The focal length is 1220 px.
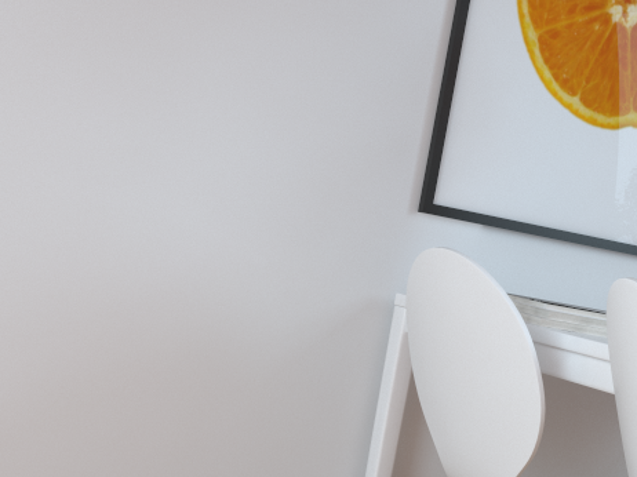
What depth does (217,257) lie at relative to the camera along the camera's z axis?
2221 mm

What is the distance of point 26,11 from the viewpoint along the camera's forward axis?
203 cm

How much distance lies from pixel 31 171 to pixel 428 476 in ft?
3.31

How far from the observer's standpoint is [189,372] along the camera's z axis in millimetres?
2216

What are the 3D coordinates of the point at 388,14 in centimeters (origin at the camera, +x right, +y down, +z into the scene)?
(13, -43, 234)

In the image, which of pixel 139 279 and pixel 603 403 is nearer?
pixel 139 279

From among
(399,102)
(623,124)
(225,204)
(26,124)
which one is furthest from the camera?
(623,124)

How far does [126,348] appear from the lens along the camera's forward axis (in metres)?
2.16

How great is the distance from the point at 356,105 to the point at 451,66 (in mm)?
216

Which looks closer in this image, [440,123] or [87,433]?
[87,433]

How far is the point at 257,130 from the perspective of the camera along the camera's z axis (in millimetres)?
2236

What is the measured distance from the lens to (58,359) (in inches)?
82.8

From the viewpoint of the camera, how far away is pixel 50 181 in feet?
6.79

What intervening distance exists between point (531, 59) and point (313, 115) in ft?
1.64

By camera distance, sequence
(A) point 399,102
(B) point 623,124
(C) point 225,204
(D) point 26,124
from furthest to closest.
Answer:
(B) point 623,124, (A) point 399,102, (C) point 225,204, (D) point 26,124

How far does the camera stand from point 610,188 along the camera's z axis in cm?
260

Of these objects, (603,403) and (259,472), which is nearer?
(259,472)

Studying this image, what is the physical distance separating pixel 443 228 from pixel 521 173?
209mm

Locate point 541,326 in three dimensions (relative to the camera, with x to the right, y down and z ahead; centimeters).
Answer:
(36, 14, 202)

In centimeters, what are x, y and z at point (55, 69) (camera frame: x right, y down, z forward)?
(-45, -29, 206)

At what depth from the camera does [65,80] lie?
206cm

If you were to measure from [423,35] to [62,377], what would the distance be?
0.95m

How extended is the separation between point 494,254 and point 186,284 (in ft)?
2.18
